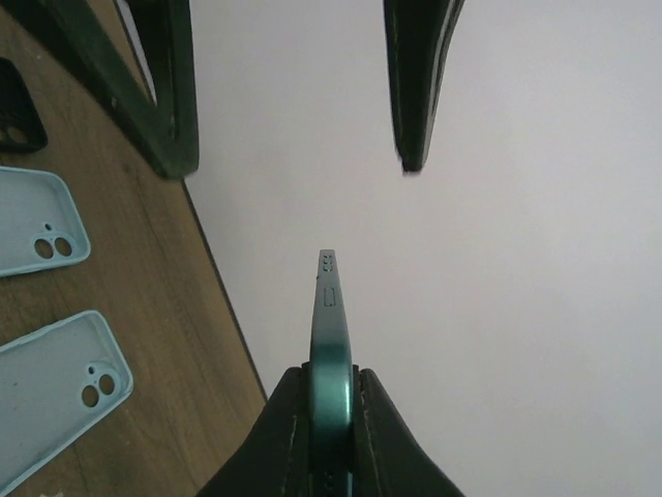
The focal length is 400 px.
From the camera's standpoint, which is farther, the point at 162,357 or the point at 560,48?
the point at 560,48

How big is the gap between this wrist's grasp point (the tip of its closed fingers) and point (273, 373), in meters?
0.50

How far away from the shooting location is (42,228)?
0.30 m

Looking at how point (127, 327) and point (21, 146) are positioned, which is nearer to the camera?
point (21, 146)

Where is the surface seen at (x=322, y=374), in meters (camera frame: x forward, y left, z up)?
(0.077, 0.001, -0.024)

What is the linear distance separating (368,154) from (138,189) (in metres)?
0.27

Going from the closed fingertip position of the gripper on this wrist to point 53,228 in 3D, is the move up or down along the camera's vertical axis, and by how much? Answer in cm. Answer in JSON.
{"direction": "up", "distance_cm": 5.0}

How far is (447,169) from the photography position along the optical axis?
47.8 centimetres

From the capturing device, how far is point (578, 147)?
44.2 centimetres

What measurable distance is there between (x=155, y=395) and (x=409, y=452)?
1.178 feet

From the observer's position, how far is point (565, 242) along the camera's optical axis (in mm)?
458

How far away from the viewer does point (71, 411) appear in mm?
280

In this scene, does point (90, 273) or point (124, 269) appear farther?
point (124, 269)

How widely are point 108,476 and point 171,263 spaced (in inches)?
8.48

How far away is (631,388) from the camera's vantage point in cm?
46.3

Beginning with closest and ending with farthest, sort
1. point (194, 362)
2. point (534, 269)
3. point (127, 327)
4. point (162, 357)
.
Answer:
point (127, 327)
point (162, 357)
point (194, 362)
point (534, 269)

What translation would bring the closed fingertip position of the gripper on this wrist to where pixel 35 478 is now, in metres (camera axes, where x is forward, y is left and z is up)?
(0.152, 0.183, -0.108)

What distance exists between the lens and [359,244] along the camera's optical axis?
51.5 centimetres

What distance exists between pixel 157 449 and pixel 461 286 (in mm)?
365

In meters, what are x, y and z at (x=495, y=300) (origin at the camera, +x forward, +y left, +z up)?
(0.485, -0.201, -0.063)

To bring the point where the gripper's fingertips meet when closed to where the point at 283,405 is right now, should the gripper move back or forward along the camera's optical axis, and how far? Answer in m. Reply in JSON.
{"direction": "back", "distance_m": 0.022}

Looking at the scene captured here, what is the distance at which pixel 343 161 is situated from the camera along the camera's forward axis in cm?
50.5

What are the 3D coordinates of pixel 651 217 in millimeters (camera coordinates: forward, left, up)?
(433, -349, 33)

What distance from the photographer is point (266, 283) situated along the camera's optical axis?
0.55 metres

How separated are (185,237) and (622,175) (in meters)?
0.50

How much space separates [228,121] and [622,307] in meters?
0.53

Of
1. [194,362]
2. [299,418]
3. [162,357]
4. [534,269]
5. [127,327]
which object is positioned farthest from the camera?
[534,269]
